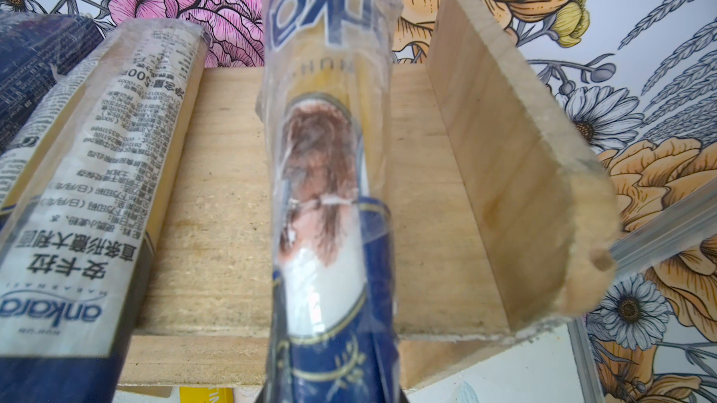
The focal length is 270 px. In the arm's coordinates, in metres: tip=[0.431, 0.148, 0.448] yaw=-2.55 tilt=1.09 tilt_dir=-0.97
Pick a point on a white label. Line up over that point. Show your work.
White label: at (48, 311)
Spot straight below the gripper: (328, 382)
Gap right in the picture ≈ -0.096 m
Gap up in the picture ≈ 0.019 m
Picture right, in the arm's axes = (cos(yaw), sin(yaw)) = (cos(-2.55), sin(-2.55)) = (-0.830, -0.558)
Picture up, in the arm's axes = (-sin(yaw), cos(yaw)) = (0.558, -0.830)
Move = gap right * picture right + gap up * picture up = -0.096 * (-0.830, -0.558) + 0.019 * (0.558, -0.830) = (0.090, 0.038) m
New position = tip + move = (0.431, 0.148) + (0.090, 0.038) = (0.521, 0.186) m
Length of the move = sqrt(0.090^2 + 0.038^2) = 0.098 m
Lined up before the move (within 0.02 m)? 0.098 >= 0.02, so no
